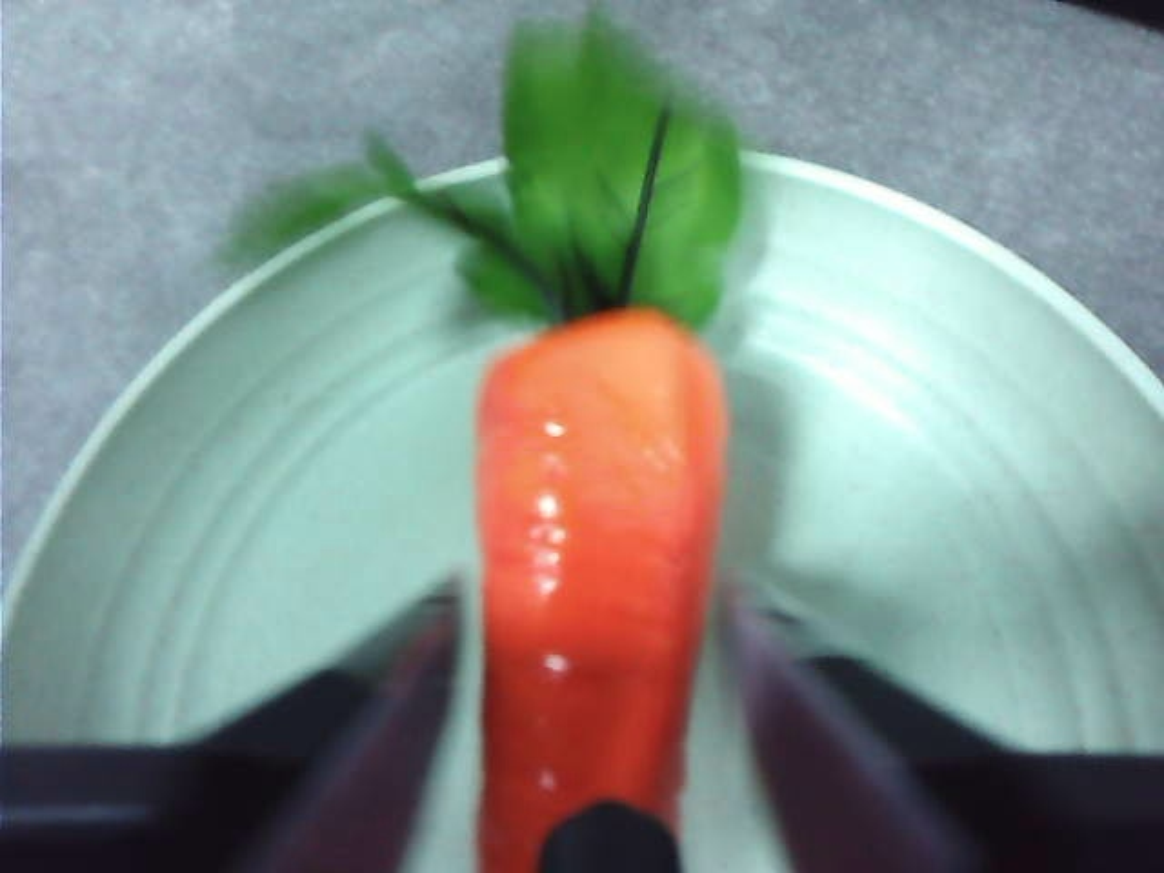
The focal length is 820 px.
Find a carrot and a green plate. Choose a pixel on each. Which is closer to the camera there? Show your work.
Carrot: pixel (604, 413), depth ≈ 11.4 cm
Green plate: pixel (948, 490), depth ≈ 14.5 cm
Depths: 11.4 < 14.5
Closer: carrot
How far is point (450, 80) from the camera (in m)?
0.196
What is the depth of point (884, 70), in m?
0.177
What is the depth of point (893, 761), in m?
0.080
